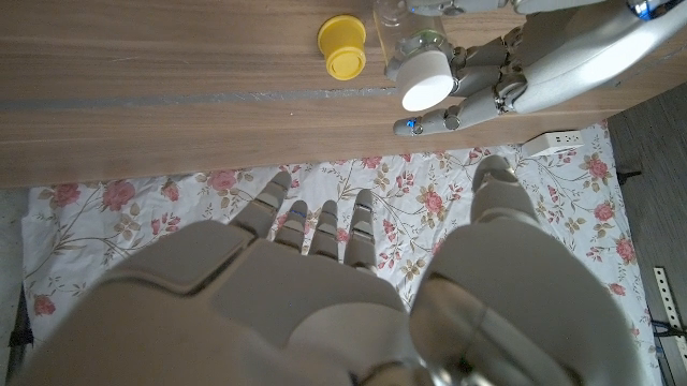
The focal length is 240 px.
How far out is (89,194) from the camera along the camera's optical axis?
0.492 metres

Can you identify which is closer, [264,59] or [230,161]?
[264,59]

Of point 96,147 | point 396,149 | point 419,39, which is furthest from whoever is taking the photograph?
point 396,149

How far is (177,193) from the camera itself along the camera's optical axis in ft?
1.741

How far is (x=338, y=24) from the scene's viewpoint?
0.811 feet

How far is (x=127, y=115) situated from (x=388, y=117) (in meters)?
0.399

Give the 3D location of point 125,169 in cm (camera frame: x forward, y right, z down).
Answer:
(46.1, -43.1, -5.6)

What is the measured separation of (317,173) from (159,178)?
347 millimetres

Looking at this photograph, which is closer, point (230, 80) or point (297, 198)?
point (230, 80)

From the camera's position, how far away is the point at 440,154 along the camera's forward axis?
69.6 centimetres

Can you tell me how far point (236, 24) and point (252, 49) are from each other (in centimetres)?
3.0

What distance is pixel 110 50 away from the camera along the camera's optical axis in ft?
0.770

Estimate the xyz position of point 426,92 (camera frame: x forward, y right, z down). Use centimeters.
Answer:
(17.6, 5.8, -7.4)

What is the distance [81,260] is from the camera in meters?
0.465

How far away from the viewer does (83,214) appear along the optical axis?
1.581 feet

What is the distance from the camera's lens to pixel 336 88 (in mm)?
350

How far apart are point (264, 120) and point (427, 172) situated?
46.2 centimetres

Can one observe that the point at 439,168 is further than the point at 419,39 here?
Yes

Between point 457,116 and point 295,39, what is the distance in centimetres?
18.8

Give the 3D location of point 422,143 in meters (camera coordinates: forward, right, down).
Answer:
(0.604, 0.189, -0.136)

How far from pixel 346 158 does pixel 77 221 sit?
0.568m

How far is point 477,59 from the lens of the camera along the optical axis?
0.194 meters

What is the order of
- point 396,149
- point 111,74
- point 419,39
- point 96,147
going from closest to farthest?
point 419,39 < point 111,74 < point 96,147 < point 396,149
